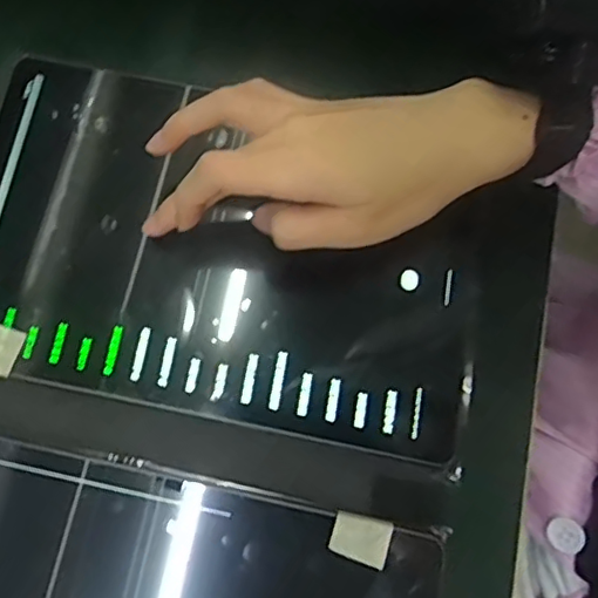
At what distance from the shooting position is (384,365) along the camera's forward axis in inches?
12.64

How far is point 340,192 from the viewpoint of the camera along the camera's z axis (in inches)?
10.45

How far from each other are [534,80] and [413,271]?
103mm

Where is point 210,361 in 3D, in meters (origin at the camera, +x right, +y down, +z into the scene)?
(-0.043, 0.029, 0.312)

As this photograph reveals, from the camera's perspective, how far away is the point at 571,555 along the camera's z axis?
1.359 ft

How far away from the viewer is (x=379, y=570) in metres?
0.298

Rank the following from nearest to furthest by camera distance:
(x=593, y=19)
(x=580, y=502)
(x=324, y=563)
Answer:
(x=593, y=19) < (x=324, y=563) < (x=580, y=502)

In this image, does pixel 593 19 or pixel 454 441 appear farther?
pixel 454 441

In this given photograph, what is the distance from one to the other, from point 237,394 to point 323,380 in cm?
4.1

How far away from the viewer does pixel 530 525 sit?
1.418ft

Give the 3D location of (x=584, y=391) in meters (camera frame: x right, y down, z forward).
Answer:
(0.175, 0.056, 0.437)

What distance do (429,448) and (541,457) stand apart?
14.7 centimetres

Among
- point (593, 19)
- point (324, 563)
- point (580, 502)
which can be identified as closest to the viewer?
point (593, 19)

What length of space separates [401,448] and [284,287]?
0.299 ft

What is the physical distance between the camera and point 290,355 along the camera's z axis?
12.48 inches

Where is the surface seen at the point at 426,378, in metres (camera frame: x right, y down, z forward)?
(0.059, 0.036, 0.321)

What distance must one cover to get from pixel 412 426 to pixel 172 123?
0.580ft

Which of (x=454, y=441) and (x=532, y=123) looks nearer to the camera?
(x=532, y=123)

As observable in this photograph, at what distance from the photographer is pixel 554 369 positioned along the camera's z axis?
45.2cm

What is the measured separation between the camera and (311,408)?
0.313 meters

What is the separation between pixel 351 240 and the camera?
278mm

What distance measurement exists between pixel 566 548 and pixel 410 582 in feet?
0.525
